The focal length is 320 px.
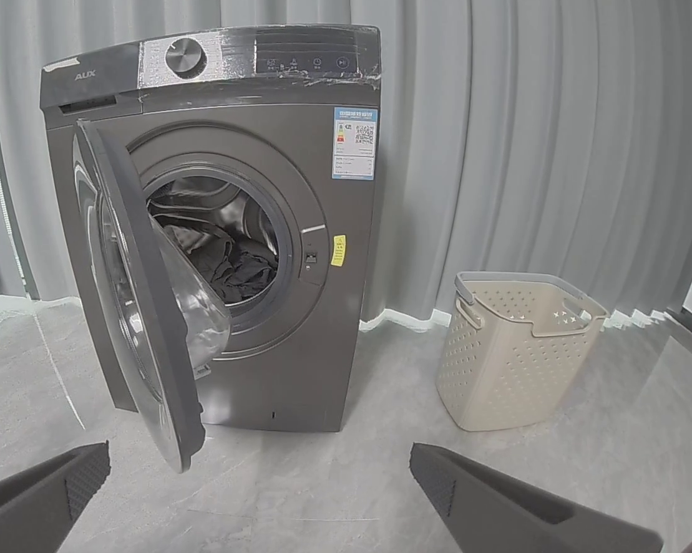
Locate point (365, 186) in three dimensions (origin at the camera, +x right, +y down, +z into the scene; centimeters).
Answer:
(3.4, -14.4, 52.0)

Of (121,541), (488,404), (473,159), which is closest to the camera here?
(121,541)

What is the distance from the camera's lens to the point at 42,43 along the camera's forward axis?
64.0 centimetres

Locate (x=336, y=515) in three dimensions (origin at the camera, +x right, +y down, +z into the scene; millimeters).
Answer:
(8, 478, 566)

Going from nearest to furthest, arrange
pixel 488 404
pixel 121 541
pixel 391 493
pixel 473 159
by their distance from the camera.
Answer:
1. pixel 121 541
2. pixel 391 493
3. pixel 488 404
4. pixel 473 159

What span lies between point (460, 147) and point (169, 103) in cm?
94.3

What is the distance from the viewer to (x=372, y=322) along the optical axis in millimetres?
1283

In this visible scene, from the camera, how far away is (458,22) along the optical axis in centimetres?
89.1

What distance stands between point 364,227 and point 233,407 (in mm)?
495

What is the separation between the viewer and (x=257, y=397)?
0.674m

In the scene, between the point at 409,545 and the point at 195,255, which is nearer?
the point at 409,545

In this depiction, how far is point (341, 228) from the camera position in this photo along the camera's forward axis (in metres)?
0.542

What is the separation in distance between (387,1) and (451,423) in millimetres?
1229

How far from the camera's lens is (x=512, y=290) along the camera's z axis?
94.3cm

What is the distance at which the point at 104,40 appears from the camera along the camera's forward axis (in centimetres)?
73.5

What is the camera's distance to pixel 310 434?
0.753 meters

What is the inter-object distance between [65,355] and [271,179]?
977mm

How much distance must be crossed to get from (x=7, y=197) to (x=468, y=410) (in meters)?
1.779

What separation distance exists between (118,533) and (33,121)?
1351 millimetres

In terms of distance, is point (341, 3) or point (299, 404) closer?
point (299, 404)

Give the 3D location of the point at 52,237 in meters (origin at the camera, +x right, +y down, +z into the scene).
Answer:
(-1.162, -0.174, 0.948)

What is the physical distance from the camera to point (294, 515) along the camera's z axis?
549mm

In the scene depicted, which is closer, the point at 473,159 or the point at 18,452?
the point at 18,452
